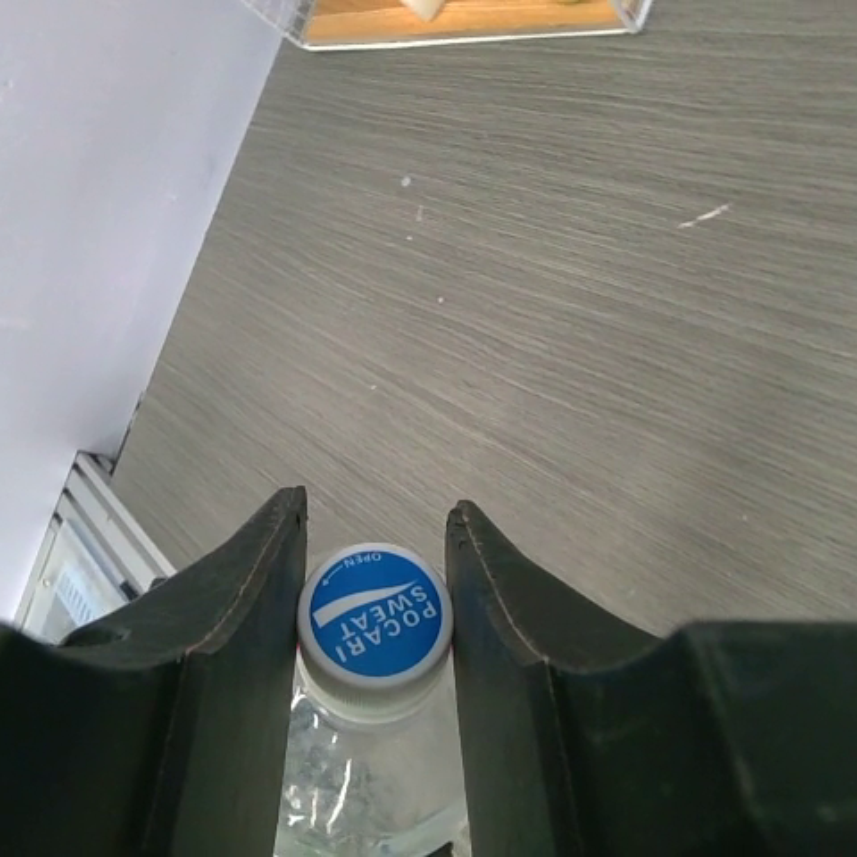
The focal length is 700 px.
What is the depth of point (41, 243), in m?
0.608
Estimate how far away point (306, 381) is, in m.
0.508
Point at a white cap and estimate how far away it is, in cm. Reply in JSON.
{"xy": [375, 611], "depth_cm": 12.5}
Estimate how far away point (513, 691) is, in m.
0.071
